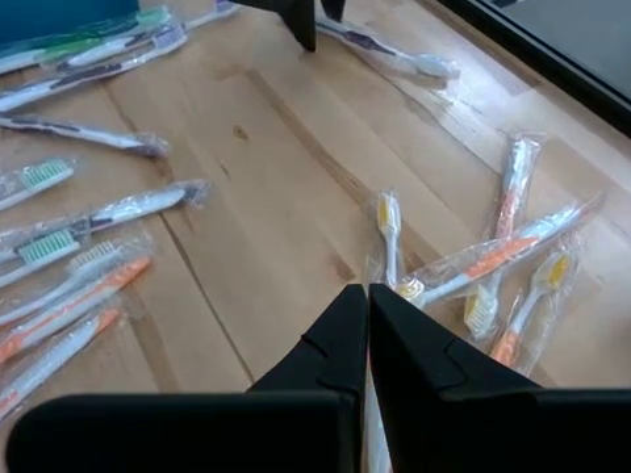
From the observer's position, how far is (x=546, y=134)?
1.140ft

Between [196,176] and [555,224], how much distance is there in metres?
0.25

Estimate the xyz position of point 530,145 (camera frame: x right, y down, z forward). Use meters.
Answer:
(0.170, -0.072, 0.330)

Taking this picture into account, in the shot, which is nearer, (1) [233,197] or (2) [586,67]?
(1) [233,197]

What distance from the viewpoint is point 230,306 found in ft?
0.86

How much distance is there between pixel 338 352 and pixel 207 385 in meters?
0.19

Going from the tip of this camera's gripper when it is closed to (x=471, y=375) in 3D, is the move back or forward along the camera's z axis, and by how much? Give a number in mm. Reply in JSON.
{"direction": "back", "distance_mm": 47}

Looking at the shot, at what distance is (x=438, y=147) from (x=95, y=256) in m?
0.26

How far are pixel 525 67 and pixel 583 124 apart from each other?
82mm

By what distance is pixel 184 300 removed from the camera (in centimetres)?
26.5

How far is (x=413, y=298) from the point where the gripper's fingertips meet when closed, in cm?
13.4

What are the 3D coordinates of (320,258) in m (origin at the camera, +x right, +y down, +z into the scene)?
(0.003, 0.014, 0.282)

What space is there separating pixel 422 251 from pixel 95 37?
0.35 m

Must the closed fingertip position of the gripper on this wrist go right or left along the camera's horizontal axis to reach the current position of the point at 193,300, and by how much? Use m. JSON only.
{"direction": "left", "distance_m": 0.089}

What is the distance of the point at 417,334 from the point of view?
0.08 m

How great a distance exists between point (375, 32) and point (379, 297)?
397 mm

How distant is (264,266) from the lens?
0.912 feet

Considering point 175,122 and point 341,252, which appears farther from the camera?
point 175,122

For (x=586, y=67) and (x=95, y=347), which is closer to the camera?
(x=95, y=347)

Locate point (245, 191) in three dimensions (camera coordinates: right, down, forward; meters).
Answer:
(-0.050, -0.033, 0.311)

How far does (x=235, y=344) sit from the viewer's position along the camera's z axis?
250 millimetres

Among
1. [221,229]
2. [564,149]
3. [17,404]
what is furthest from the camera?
[564,149]

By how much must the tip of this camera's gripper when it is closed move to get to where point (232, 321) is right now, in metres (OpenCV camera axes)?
(-0.065, 0.033, 0.149)

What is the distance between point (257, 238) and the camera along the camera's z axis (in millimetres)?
289

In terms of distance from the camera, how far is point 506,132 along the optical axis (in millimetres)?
349

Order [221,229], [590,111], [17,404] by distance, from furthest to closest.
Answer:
[590,111]
[221,229]
[17,404]

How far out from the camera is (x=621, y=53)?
1884 mm
